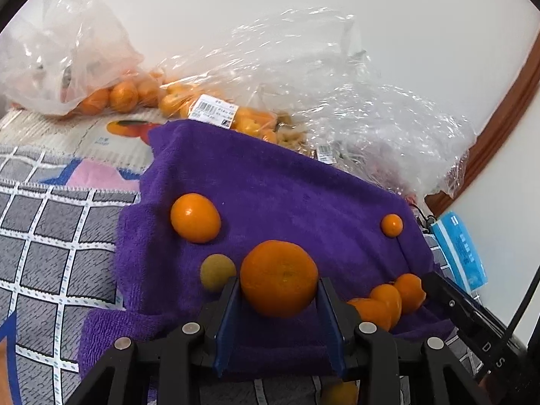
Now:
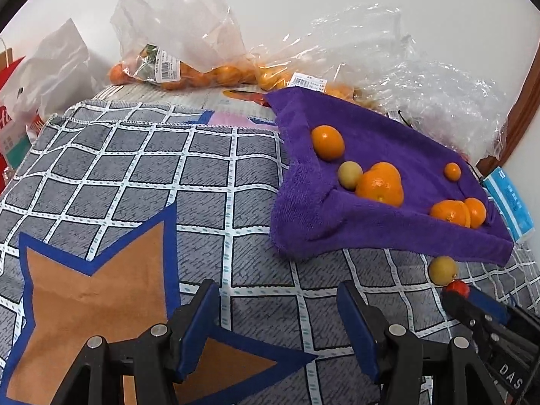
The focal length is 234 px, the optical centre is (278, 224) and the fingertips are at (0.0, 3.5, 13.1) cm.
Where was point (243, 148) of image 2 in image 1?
[89, 229]
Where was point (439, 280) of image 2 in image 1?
out of view
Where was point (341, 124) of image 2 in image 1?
[245, 171]
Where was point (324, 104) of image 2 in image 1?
[222, 144]
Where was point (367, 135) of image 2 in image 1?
[281, 185]
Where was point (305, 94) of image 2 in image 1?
[194, 133]
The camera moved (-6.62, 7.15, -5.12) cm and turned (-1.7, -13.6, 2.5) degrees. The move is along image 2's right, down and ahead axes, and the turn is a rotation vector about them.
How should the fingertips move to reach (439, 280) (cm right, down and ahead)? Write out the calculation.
Match in image 1: out of view, so can't triangulate
Depth ≈ 15.7 cm
Right of the camera ≈ 13.4 cm
Down from the camera ≈ 4.7 cm
Offset = (right, down, depth) - fingertips = (13.4, 4.7, 15.7) - (0.0, 3.5, 13.1) = (13.4, 1.2, 2.6) cm
Is that point where the fingertips would close? no
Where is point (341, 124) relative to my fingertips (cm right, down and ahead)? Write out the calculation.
Match in image 1: (245, 171)
Lens distortion: too large to triangulate
Depth ≈ 27.9 cm
Right of the camera ≈ 8.3 cm
Down from the camera ≈ -13.1 cm
Offset = (right, down, depth) - fingertips = (8.3, -13.1, 27.9) - (0.0, 3.5, 13.1) = (8.3, -16.6, 14.8) cm
Is that point where the fingertips would close? no
